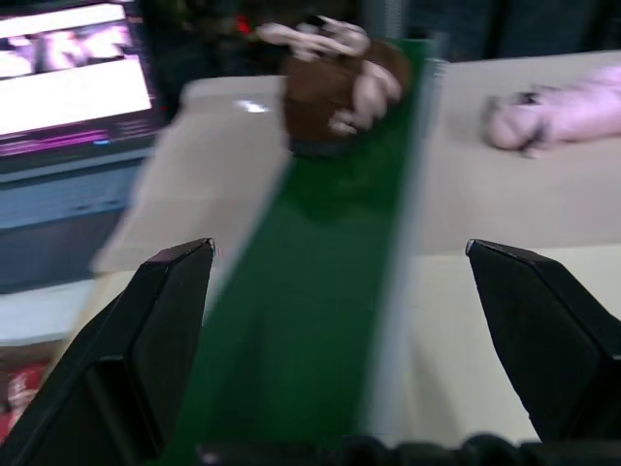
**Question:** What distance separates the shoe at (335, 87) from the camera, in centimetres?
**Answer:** Approx. 26.3cm.

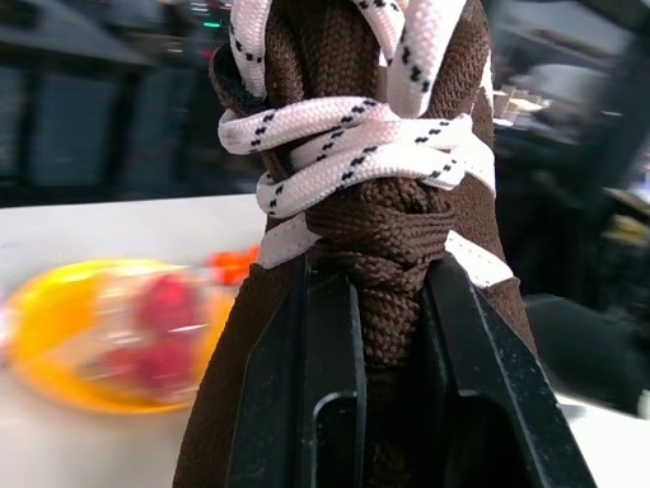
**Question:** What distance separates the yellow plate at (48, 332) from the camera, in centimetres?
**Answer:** Approx. 39.6cm.

